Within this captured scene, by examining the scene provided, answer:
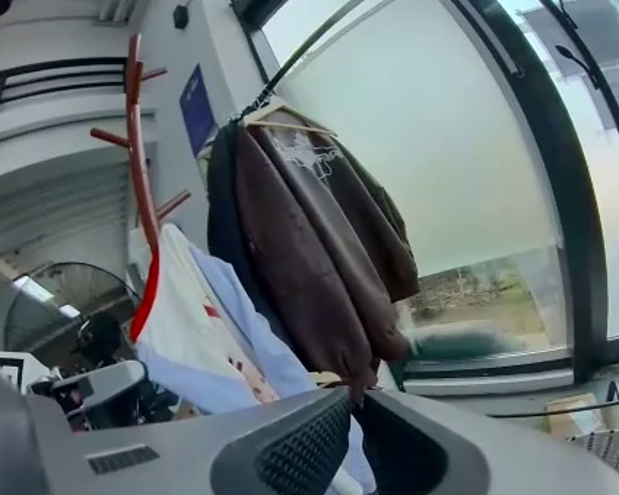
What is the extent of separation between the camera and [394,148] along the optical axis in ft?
2.799

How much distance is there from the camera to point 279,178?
1.647 ft

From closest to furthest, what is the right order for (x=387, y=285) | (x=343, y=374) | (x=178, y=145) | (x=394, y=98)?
(x=343, y=374), (x=387, y=285), (x=394, y=98), (x=178, y=145)

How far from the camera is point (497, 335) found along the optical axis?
740 mm

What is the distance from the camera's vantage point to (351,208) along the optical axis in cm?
72.1

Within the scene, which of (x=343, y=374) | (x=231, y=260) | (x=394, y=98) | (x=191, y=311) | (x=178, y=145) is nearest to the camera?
(x=191, y=311)

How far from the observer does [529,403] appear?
19.26 inches

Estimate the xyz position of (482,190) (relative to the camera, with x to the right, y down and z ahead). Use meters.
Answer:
(0.631, -0.236, 0.664)

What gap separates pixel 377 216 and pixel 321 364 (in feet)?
1.638

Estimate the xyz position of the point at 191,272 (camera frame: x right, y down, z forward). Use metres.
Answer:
(-0.157, 0.030, 0.288)

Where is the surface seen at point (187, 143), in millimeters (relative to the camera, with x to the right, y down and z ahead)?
(-743, -623, 1258)

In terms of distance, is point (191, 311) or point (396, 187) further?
point (396, 187)

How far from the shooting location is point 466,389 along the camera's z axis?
74.5 cm

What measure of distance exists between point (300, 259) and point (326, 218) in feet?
0.412

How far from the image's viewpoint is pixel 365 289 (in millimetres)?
473

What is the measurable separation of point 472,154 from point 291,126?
2.120ft

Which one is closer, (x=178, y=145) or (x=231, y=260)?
(x=231, y=260)

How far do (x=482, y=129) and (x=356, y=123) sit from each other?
1.739 feet

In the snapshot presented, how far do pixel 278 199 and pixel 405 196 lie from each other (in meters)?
0.619

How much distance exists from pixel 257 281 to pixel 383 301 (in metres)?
0.287

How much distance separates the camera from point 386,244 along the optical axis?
0.698 m

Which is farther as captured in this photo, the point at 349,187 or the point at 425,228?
the point at 425,228

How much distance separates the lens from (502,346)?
72.6cm
